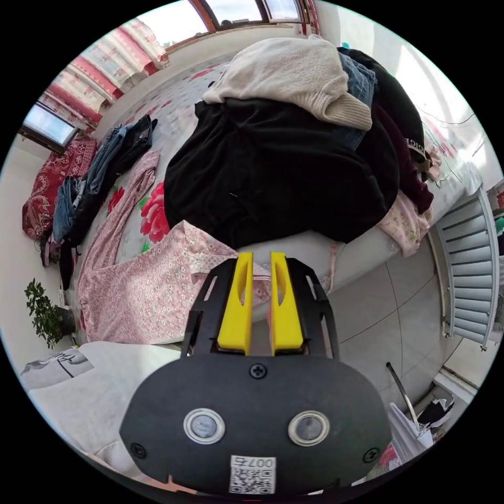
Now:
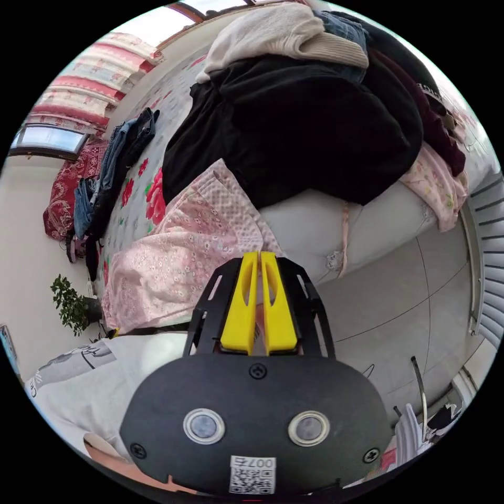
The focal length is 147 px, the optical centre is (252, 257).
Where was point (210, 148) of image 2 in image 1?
[219, 177]
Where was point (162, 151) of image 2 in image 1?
[163, 166]
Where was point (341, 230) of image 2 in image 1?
[329, 261]
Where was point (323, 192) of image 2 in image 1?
[318, 232]
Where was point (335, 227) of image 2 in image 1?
[325, 258]
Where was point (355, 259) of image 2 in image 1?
[338, 282]
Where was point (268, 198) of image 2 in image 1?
[275, 233]
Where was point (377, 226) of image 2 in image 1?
[355, 257]
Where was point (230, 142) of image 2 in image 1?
[241, 175]
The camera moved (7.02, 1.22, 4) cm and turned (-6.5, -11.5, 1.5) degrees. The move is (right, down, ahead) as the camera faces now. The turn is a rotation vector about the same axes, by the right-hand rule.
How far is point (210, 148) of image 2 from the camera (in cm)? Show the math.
Same point in image 1: (219, 177)
Lens distortion: too large to triangulate
Depth ≈ 25.8 cm
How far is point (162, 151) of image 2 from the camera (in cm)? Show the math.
Same point in image 1: (163, 166)
Lens distortion: too large to triangulate
Depth ≈ 37.1 cm
